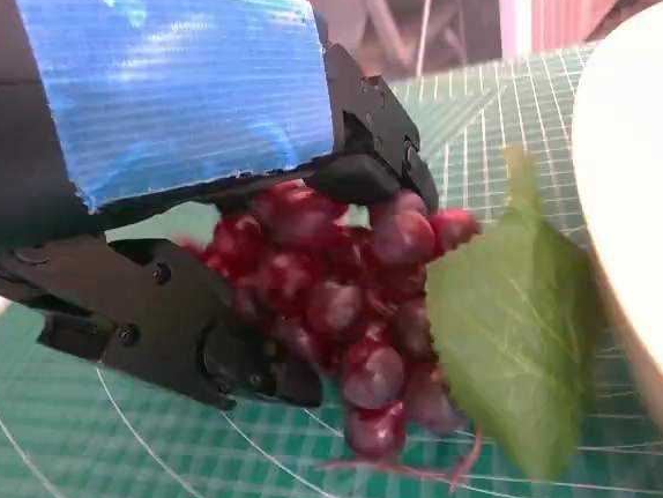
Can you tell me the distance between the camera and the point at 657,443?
0.381 feet

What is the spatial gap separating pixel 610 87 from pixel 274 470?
166 mm

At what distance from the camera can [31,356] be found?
0.728ft

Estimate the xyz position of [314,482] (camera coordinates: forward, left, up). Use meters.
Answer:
(0.135, 0.005, -0.071)

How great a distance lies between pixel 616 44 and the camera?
0.512 feet

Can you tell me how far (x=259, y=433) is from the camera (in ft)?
0.503

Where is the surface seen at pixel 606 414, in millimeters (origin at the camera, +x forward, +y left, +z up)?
(125, -78, -47)

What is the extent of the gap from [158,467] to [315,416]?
0.058m

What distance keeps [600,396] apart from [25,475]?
7.98 inches

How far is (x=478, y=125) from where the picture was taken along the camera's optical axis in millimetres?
260

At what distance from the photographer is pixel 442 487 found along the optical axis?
12.4 centimetres

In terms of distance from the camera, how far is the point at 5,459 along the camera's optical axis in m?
0.178

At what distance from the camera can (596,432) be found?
12.3 centimetres

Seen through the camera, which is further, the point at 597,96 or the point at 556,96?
the point at 556,96

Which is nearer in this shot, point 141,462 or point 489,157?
point 141,462

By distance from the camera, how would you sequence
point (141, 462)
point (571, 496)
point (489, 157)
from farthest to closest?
point (489, 157) → point (141, 462) → point (571, 496)

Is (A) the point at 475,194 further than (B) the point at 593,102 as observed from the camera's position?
Yes

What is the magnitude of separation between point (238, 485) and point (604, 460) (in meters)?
0.107

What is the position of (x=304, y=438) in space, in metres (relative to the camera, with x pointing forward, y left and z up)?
(0.147, 0.009, -0.062)

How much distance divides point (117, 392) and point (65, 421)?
0.023 metres

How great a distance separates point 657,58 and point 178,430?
223 millimetres

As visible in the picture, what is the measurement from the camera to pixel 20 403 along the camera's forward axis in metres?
0.200

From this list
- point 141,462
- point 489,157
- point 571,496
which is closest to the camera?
point 571,496
